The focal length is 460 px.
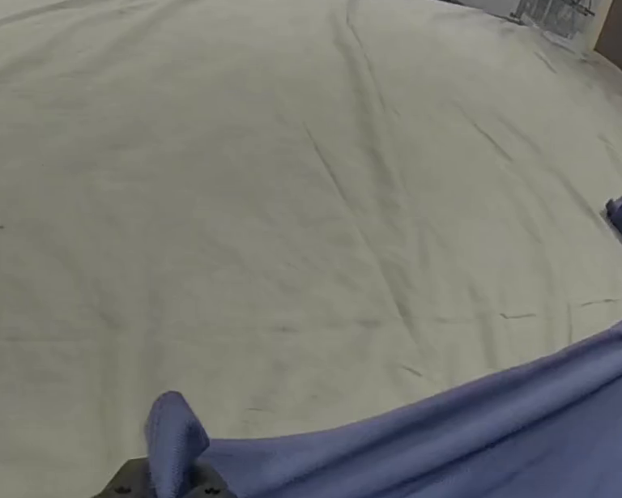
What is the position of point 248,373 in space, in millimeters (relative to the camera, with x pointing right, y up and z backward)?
(-27, -56, -200)

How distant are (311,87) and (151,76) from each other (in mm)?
146

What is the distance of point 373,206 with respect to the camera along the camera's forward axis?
31.0cm

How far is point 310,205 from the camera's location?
0.963ft

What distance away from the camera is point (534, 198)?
1.271 ft

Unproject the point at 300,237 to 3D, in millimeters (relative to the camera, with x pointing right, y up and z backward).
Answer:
(-6, 7, -271)

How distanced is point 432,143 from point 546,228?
0.120 meters

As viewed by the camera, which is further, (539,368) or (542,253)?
(542,253)

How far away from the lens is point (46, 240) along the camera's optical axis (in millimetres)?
219

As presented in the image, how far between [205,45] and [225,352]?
14.07 inches

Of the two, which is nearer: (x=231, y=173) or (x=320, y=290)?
(x=320, y=290)

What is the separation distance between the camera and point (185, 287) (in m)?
0.224

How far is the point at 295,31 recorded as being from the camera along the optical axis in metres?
0.526

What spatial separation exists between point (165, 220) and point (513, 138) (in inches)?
15.20

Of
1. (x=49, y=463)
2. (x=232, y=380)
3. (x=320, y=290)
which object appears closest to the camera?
(x=49, y=463)

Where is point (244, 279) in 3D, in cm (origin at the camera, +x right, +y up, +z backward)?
(-3.4, -1.6, -23.8)

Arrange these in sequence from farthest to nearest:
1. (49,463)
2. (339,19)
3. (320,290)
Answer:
(339,19)
(320,290)
(49,463)

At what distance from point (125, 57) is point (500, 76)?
0.509m

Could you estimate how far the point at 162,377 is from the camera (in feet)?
0.613

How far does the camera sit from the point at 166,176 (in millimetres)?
280

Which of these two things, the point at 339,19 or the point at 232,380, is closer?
the point at 232,380

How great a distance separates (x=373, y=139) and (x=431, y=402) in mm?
237

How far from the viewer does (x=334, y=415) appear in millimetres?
199
